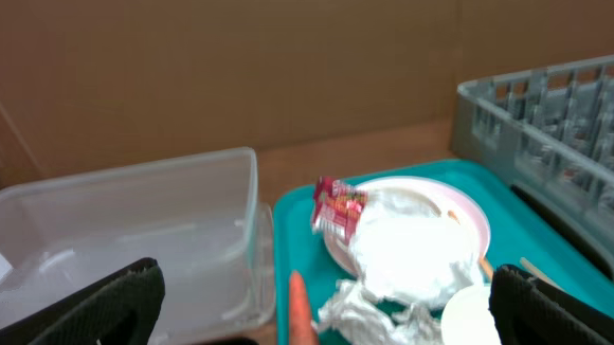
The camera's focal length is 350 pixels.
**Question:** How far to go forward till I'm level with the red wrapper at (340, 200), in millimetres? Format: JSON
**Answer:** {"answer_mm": 247}

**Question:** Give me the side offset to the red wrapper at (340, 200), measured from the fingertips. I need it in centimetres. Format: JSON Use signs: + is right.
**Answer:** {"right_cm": 1.4}

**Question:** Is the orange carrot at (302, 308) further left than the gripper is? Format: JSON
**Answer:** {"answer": true}

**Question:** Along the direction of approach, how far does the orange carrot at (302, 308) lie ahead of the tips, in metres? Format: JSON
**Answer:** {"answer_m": 0.152}

